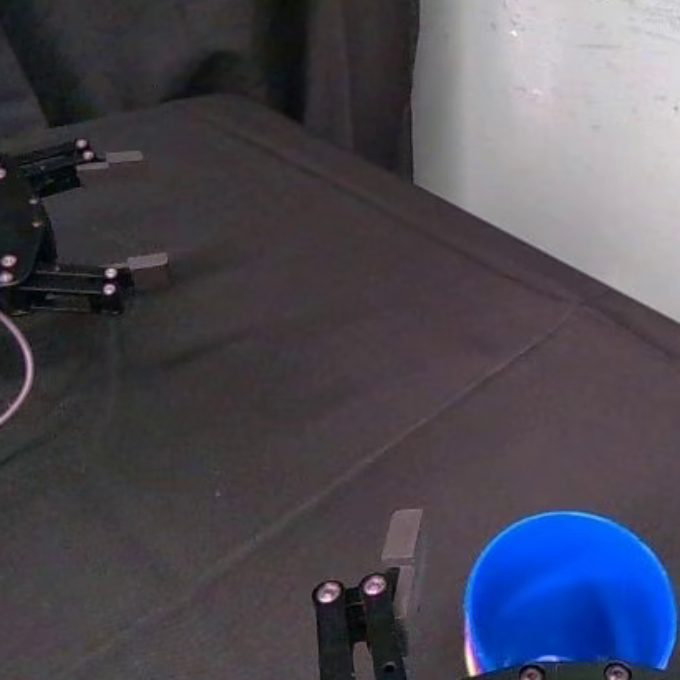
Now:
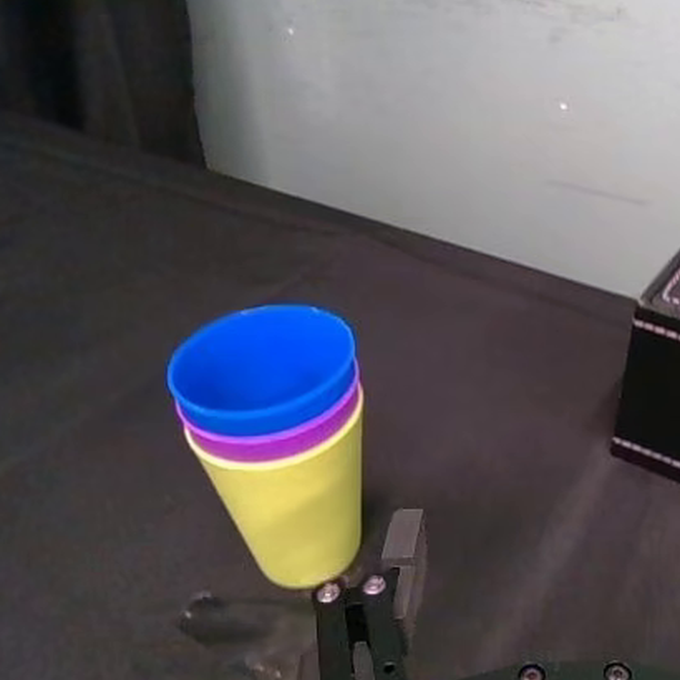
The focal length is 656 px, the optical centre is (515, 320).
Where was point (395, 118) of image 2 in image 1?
[611, 138]
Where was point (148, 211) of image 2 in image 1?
[373, 240]
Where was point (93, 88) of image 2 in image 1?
[318, 77]
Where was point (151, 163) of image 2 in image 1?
[374, 177]
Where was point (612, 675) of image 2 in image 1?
on the gripper
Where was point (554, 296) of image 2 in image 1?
out of view
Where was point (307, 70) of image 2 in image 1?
[524, 75]
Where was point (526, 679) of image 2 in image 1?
on the gripper
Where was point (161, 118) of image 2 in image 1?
[376, 112]
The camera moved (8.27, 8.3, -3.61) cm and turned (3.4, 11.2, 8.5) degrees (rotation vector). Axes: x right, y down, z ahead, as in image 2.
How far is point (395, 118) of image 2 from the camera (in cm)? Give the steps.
Same point in image 1: (611, 138)
Lens distortion: small
Without the rotation = (611, 138) rotated by (-3.4, -11.2, -8.5) degrees = (458, 178)
Shift in x = 458 − 395 = 63 px
Pixels from centre = 458 − 515 = -57 px
Depth = (focal length × move right − pixels from centre × move ahead) / shift = (656 × 8.27 − (-57) × (-3.61)) / 63 = (5425.12 − 205.77) / 63 = 5219.35 / 63 = 82.8 cm
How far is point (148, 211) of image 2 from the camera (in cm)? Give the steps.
Same point in image 1: (373, 240)
Lens distortion: small
Without the rotation = (373, 240) rotated by (-3.4, -11.2, -8.5) degrees = (224, 308)
Shift in y = 308 − 211 = 97 px
Pixels from centre = 308 − 320 = -12 px
Depth = (focal length × move down − pixels from centre × move ahead) / shift = (656 × 8.3 − (-12) × (-3.61)) / 97 = (5444.8 − 43.32) / 97 = 5401.48 / 97 = 55.7 cm
